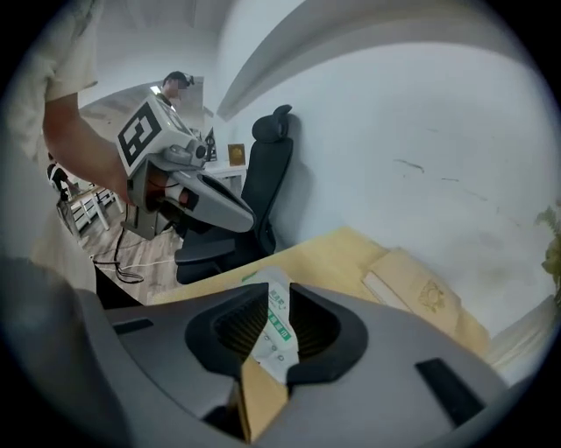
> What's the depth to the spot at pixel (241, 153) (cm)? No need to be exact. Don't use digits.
One hundred twenty-nine centimetres.
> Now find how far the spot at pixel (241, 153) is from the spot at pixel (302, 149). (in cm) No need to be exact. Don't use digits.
Ninety-seven centimetres.
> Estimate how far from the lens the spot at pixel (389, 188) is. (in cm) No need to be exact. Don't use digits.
Thirty centimetres.
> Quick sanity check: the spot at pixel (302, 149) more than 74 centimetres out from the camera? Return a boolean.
False
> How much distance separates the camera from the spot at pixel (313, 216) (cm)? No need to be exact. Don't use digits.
Sixty-three centimetres.
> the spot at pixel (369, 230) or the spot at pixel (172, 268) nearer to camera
The spot at pixel (369, 230).
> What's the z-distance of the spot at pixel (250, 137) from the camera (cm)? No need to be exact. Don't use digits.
One hundred six centimetres.
